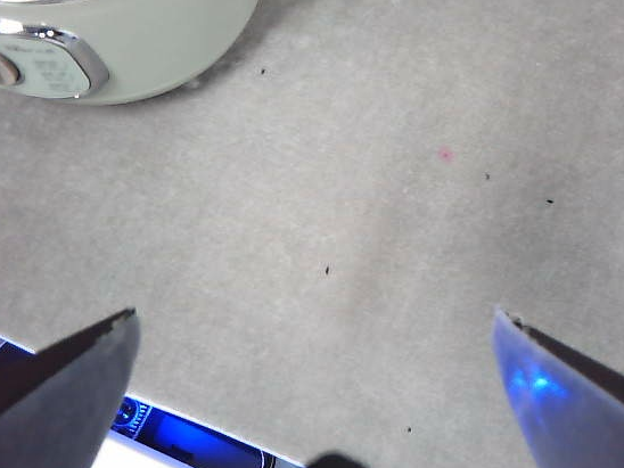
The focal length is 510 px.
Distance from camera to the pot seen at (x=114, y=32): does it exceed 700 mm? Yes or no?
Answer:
no
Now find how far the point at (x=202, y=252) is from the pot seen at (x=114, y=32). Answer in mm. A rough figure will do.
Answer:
157
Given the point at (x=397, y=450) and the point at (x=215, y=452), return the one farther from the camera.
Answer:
point at (x=397, y=450)
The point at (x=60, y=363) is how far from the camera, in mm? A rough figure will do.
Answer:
80
